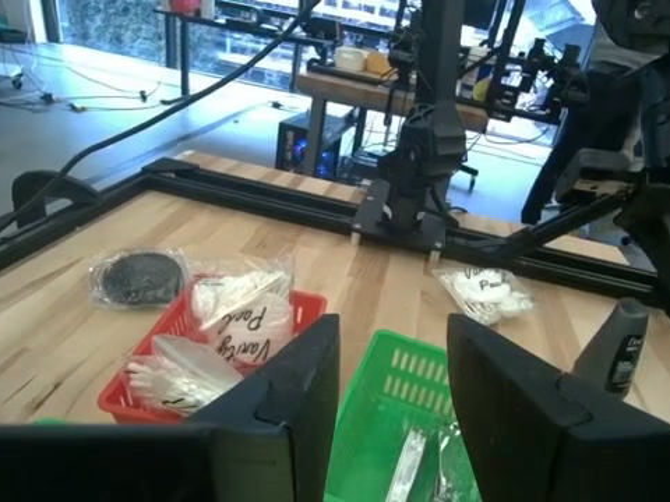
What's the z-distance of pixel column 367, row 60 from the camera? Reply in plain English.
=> Pixel column 367, row 60 sits about 2.1 meters away.
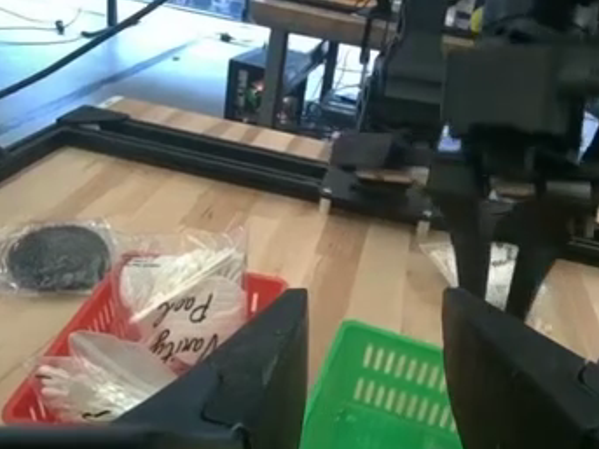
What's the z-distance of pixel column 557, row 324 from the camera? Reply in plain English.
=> Pixel column 557, row 324 sits about 0.5 meters away.
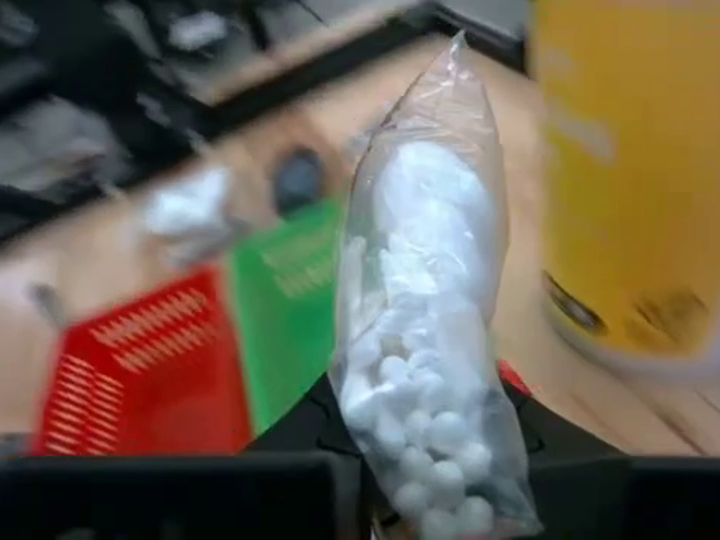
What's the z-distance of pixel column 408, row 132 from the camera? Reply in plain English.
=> Pixel column 408, row 132 sits about 0.1 meters away.
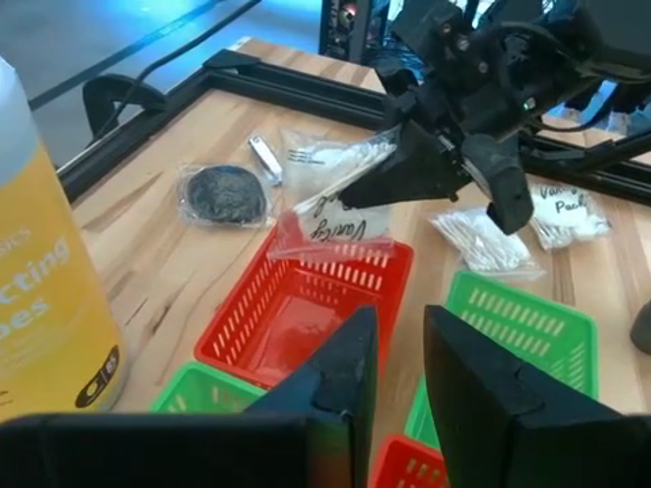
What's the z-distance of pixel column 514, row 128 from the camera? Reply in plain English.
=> Pixel column 514, row 128 sits about 0.3 meters away.
